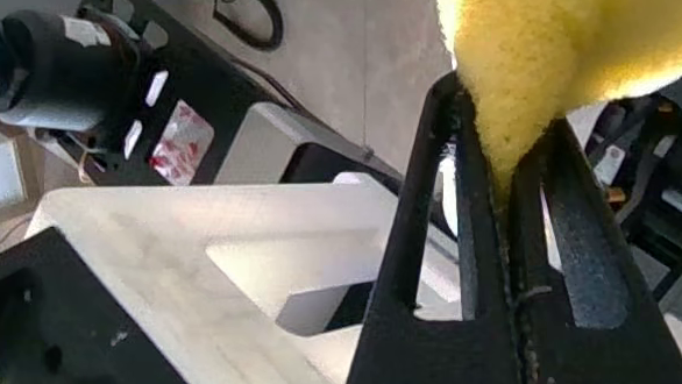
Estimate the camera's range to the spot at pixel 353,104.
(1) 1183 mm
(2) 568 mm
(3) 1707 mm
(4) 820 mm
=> 3
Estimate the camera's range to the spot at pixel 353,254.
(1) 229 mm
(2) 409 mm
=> 2
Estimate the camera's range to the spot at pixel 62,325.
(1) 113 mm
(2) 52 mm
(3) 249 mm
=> 3
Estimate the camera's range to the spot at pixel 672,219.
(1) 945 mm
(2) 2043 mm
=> 1
